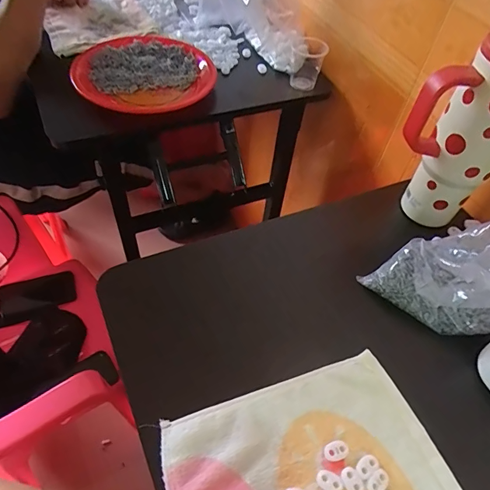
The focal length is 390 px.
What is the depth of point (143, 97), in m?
0.656
